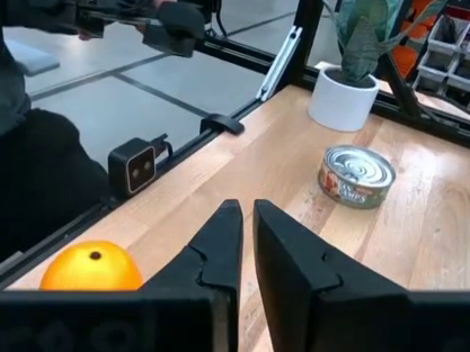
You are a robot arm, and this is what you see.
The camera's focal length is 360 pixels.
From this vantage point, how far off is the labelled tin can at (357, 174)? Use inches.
That's 16.7 inches.
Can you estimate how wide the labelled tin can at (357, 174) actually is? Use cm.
Just about 8.1 centimetres.
